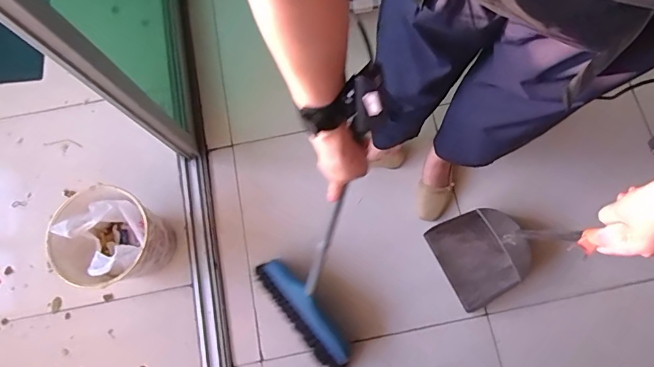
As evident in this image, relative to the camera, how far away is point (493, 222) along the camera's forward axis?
3.783 ft

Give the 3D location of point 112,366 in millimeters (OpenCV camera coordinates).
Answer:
(-579, 495, 1219)

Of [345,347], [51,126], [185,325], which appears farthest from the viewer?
[51,126]

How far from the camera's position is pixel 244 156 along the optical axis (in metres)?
1.347

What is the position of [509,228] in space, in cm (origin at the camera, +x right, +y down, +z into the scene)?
(48.3, 11.8, 114.0)

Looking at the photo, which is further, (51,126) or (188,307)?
(51,126)

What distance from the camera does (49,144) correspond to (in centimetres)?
140.9

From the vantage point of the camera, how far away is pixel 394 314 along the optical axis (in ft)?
3.993

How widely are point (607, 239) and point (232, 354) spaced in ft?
3.177

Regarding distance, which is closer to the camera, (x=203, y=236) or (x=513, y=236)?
(x=513, y=236)

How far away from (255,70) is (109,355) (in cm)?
92.7

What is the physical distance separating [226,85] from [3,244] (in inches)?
31.80

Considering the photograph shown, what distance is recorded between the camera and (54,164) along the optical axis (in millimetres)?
1388

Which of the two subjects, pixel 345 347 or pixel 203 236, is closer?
pixel 345 347

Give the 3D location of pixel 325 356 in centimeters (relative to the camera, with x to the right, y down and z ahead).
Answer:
(-0.4, 44.1, 112.9)

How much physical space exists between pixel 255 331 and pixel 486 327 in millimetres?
620

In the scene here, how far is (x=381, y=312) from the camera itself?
1.224 m

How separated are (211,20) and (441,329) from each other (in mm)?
1240

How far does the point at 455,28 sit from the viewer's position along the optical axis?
538mm

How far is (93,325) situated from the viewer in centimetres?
124.7

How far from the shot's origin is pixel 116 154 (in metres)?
1.445

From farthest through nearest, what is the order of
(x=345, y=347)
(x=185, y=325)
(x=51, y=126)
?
(x=51, y=126)
(x=185, y=325)
(x=345, y=347)

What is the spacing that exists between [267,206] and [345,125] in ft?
2.833
